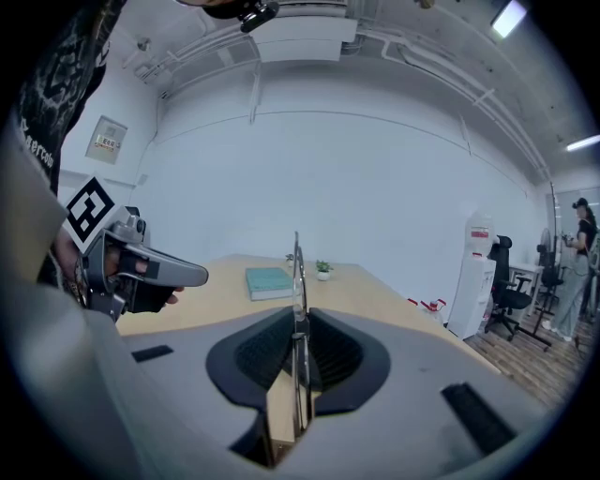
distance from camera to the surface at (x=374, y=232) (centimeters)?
109.7 centimeters
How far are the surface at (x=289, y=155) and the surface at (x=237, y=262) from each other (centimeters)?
99.6 centimeters
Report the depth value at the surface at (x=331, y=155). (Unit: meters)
1.122 meters
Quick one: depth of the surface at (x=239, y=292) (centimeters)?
45.2 centimeters
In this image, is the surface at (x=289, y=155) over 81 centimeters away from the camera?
yes
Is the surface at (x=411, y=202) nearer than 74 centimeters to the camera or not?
no
